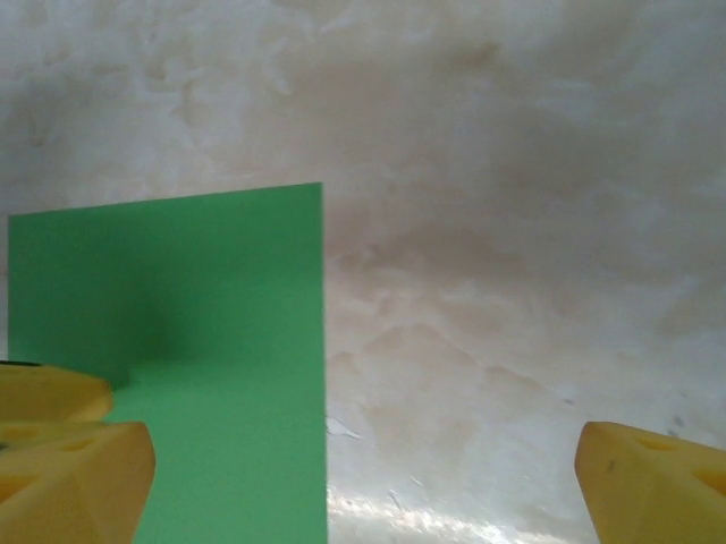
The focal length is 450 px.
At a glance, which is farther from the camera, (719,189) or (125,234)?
(125,234)

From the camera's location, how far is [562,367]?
0.153 m

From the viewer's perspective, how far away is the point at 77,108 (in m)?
0.233

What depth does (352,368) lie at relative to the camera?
17.9cm

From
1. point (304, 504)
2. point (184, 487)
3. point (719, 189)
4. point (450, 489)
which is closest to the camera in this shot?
point (719, 189)

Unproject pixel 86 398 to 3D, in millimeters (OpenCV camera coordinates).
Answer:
(-123, 54, 197)

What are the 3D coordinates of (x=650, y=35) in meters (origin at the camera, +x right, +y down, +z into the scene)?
(0.095, -0.080, 0.146)

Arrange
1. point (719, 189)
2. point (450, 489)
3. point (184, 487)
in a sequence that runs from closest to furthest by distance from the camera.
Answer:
1. point (719, 189)
2. point (450, 489)
3. point (184, 487)

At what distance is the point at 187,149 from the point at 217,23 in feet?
0.194

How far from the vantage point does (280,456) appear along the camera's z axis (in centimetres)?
18.9

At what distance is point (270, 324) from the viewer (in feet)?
0.628

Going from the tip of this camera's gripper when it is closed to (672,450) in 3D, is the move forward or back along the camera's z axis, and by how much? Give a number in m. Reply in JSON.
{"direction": "back", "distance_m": 0.017}

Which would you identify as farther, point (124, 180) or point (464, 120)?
point (124, 180)

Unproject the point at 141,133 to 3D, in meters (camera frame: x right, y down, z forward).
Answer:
(-0.109, -0.071, 0.218)

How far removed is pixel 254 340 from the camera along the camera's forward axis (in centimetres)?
19.4

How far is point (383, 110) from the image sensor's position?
0.176 meters

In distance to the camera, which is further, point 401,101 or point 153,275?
point 153,275

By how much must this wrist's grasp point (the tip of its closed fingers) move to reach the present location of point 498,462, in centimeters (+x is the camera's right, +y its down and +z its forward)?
(4.8, 3.2, 6.6)

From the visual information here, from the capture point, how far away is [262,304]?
7.60 inches

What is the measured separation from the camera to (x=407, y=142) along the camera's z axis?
0.173 m

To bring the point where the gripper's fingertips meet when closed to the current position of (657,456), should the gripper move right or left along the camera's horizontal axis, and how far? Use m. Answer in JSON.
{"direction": "right", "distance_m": 0.049}

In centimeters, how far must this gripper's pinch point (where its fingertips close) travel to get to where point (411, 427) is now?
8.2

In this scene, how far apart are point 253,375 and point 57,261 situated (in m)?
0.133

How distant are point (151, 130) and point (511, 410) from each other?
20.4 cm

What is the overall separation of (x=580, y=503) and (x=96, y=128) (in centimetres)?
27.3

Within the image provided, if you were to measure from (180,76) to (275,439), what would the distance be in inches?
6.81

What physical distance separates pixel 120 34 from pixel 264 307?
0.161 metres
